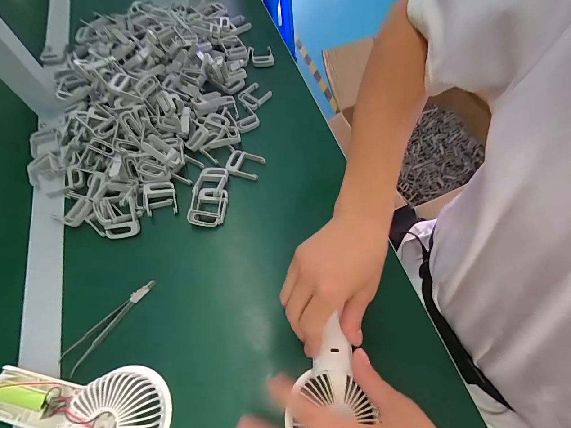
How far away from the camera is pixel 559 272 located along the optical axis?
0.20 meters

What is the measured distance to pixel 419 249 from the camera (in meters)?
0.43

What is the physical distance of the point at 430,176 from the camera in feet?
3.86

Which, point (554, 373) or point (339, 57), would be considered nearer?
point (554, 373)

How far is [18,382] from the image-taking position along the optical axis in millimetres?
269

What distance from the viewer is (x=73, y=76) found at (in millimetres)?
474

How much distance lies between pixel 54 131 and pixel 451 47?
1.732ft

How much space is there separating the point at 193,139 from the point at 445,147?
1.26 metres

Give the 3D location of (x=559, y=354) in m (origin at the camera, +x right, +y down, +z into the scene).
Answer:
(0.214, 0.110, 0.221)

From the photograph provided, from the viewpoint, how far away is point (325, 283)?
9.70 inches

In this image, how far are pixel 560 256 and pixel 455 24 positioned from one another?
19.4 cm

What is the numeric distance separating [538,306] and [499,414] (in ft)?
0.66

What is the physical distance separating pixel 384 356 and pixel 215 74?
50.4cm

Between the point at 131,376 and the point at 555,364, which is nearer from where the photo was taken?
the point at 555,364

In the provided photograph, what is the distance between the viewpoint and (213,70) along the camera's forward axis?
0.48m

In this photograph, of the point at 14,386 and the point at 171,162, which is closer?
the point at 14,386

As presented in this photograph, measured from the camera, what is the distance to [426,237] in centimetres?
43.1

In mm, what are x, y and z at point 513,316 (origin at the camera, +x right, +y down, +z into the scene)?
(199, 89, 247)

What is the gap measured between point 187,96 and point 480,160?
1282 millimetres

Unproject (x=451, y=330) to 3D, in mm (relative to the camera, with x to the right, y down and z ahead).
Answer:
(196, 138, 334)

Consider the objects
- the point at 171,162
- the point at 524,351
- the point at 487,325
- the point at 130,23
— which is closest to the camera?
the point at 524,351

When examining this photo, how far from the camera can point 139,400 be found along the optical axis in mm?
261

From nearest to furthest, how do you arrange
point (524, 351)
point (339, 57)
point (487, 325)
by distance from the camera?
point (524, 351)
point (487, 325)
point (339, 57)
